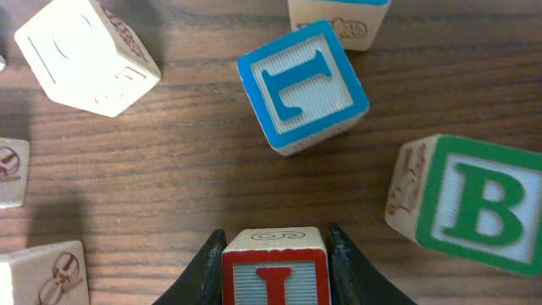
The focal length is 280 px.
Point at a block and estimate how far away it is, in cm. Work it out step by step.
Pixel: (463, 207)
Edges: (460, 256), (483, 142)
Size in pixels = √((483 − 460)² + (256 − 142)²) = 116 px
Physical size ≈ 3.0 cm
Depth = focal length × physical size / size in pixels = 280 × 3.0 / 116 = 7.2 cm
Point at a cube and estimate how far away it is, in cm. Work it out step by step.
Pixel: (275, 272)
Edges: (223, 268), (327, 265)
Size in pixels = √((327 − 223)² + (268 − 265)²) = 104 px
Physical size ≈ 2.8 cm
Depth = focal length × physical size / size in pixels = 280 × 2.8 / 104 = 7.5 cm
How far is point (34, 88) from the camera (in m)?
0.128
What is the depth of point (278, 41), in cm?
8.0
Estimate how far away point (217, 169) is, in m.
0.112
